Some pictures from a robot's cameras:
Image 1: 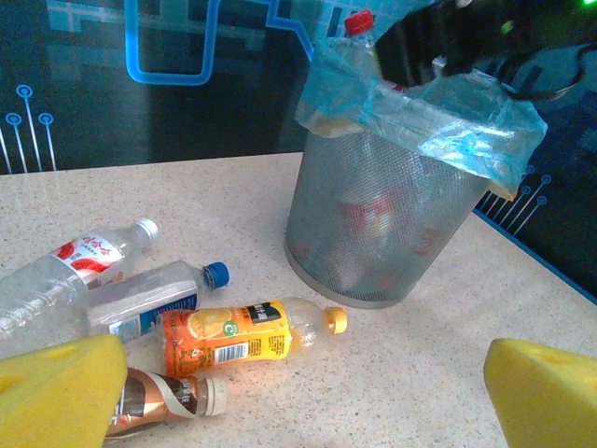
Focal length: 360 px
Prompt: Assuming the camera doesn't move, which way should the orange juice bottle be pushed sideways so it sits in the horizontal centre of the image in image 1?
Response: Right

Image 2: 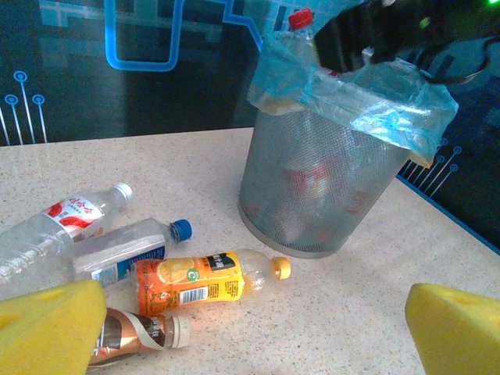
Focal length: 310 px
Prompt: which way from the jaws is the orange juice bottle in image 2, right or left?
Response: Left

